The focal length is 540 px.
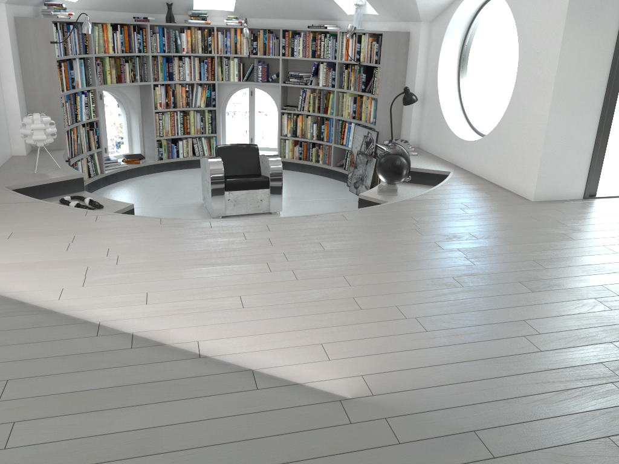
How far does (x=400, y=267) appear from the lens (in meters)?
3.24

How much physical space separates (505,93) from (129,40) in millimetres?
18155

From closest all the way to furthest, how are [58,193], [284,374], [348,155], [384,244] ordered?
[284,374]
[384,244]
[58,193]
[348,155]

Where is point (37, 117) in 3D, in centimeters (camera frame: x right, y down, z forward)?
(-245, -89, 484)

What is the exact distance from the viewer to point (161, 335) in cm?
244

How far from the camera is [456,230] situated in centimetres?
389

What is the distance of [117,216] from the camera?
154 inches

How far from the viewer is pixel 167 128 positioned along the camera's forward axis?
7.69 meters

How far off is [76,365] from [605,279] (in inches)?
114

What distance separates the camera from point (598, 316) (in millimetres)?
2745

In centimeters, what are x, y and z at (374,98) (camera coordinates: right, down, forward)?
(84, -152, 693)

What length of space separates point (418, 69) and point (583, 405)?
496 centimetres

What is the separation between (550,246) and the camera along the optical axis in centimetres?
366

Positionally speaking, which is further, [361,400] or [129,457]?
[361,400]

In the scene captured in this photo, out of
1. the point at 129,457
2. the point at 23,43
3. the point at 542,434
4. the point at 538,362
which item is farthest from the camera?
the point at 23,43

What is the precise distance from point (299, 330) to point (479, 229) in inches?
76.8

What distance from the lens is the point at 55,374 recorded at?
2.14m

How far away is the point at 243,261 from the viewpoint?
323 cm

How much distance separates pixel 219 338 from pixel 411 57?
5.02m

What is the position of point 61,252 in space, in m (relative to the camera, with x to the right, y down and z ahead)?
(-1.52, 0.22, 3.27)

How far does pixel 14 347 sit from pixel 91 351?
0.34 metres

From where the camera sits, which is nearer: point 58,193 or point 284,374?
point 284,374

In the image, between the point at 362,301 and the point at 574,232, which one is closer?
the point at 362,301
